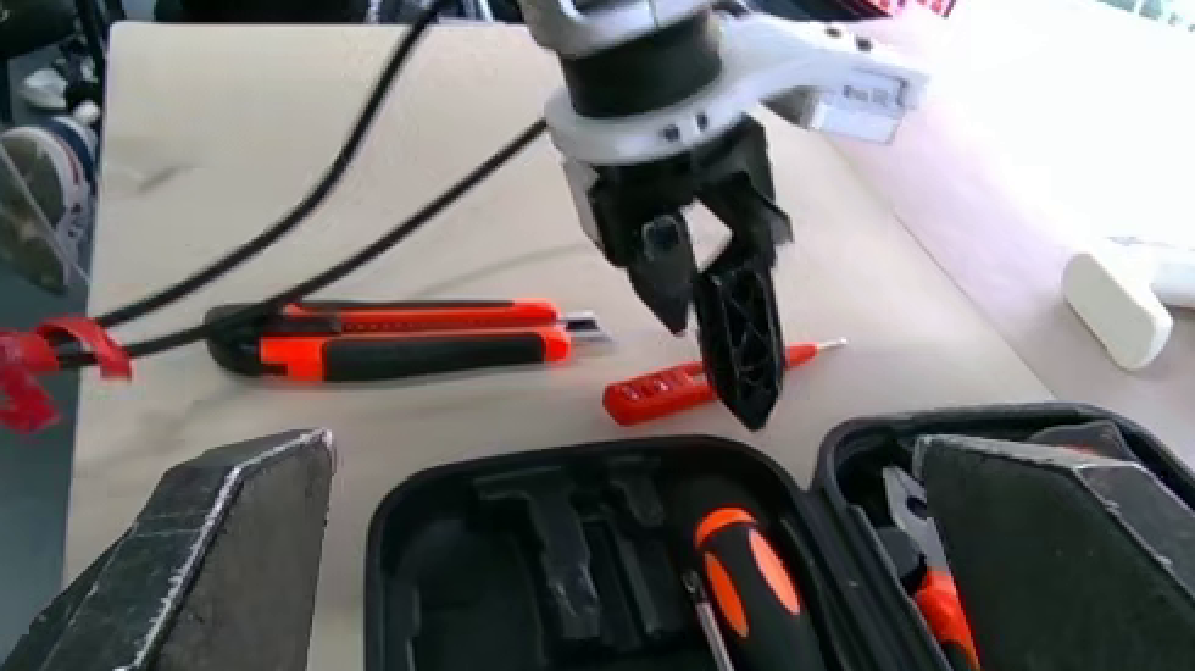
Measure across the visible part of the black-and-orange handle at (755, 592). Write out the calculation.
Real span ≈ 2.4 cm
Edge pixels: (718, 609), (792, 577)
Span in pixels = √((792 − 718)² + (609 − 577)²) = 81 px
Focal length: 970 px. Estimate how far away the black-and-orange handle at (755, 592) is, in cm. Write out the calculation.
Distance = focal length × real span / span in pixels = 970 × 2.4 / 81 = 28.7 cm
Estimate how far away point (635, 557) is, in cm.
29.9
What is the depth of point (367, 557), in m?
0.272
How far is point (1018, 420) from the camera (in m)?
0.343
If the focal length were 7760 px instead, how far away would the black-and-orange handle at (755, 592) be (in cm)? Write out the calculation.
Distance = focal length × real span / span in pixels = 7760 × 2.4 / 81 = 229.9 cm
